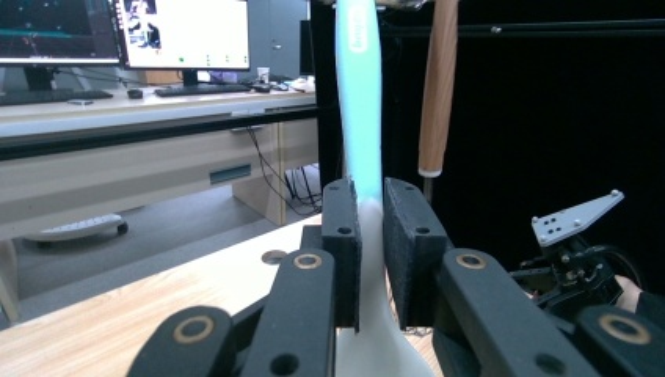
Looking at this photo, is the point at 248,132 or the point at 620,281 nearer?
the point at 620,281

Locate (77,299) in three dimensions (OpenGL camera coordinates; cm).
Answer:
(-99.5, -43.7, -132.0)

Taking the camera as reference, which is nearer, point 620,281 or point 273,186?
point 620,281

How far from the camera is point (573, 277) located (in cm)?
32.7

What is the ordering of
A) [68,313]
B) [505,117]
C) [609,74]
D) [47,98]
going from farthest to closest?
[47,98]
[505,117]
[609,74]
[68,313]

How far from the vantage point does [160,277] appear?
0.558 meters

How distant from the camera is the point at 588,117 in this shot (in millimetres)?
822

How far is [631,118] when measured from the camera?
764 mm

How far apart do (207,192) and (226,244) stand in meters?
0.711

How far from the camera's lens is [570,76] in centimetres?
83.3

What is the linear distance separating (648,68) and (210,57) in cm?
165.9

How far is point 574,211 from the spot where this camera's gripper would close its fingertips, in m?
0.318

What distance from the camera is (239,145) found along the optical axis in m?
1.602

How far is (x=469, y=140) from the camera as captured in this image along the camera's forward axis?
106.0 centimetres

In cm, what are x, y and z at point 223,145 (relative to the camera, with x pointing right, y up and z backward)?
(-49.3, 19.4, -155.2)

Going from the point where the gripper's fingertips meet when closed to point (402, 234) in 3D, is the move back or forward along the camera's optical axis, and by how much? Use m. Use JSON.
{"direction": "back", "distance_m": 0.032}

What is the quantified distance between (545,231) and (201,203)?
206.0 cm

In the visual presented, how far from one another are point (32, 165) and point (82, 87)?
30.03 inches

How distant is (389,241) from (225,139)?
156.0cm

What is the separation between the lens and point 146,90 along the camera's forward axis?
1.567 meters

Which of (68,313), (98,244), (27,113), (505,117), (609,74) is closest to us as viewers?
(68,313)

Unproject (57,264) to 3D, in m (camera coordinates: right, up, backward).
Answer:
(-1.238, -0.347, -1.520)

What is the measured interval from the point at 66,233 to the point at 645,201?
2.146 m

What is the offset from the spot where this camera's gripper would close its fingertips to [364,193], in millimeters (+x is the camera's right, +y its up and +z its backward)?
(-1, 5, 9)

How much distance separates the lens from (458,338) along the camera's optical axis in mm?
69

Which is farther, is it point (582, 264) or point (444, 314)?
point (582, 264)

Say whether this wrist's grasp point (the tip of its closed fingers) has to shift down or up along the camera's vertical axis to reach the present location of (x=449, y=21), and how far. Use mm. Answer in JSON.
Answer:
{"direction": "up", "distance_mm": 104}
